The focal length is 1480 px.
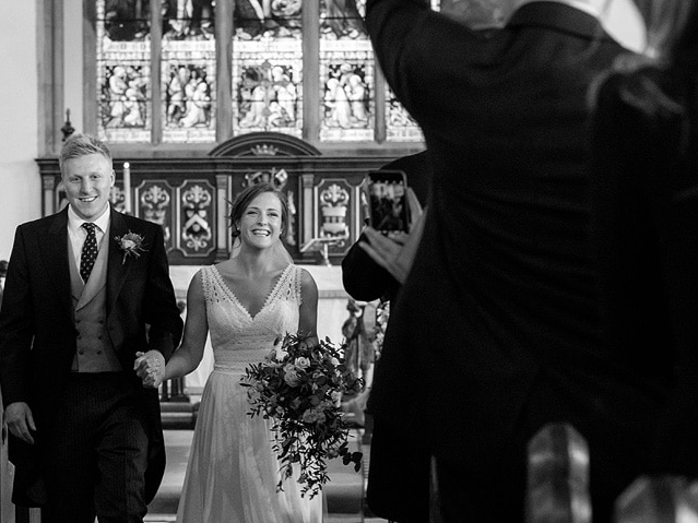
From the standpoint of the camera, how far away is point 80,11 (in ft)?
46.3

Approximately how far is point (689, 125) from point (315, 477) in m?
3.41

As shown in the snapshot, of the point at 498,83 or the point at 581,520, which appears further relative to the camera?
the point at 498,83

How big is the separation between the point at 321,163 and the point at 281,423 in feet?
29.2

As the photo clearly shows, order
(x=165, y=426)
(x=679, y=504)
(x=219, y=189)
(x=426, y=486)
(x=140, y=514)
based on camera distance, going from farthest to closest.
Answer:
1. (x=219, y=189)
2. (x=165, y=426)
3. (x=140, y=514)
4. (x=426, y=486)
5. (x=679, y=504)

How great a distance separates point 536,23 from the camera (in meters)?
2.42

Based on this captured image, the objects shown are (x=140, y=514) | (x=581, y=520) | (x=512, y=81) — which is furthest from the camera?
(x=140, y=514)

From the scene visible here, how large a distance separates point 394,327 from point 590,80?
54 cm

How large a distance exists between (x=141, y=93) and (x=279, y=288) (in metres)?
9.25

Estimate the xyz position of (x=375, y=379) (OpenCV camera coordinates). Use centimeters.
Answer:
(5, 21, 271)

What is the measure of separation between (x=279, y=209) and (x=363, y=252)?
1.42 m

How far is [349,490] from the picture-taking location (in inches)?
353

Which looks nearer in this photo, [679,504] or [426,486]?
[679,504]

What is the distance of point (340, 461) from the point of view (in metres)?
9.84

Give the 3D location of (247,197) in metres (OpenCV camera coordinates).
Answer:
(-0.36, -0.23, 5.23)

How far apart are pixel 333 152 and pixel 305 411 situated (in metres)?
9.22

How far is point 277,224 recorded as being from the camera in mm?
5243

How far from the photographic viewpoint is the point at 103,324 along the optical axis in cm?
497

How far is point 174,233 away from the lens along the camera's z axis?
13.5 metres

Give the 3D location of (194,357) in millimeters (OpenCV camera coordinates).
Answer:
(-539, 336, 5163)

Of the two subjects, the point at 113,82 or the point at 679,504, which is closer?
the point at 679,504

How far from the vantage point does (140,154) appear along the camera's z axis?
45.1 feet

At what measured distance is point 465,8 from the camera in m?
2.91
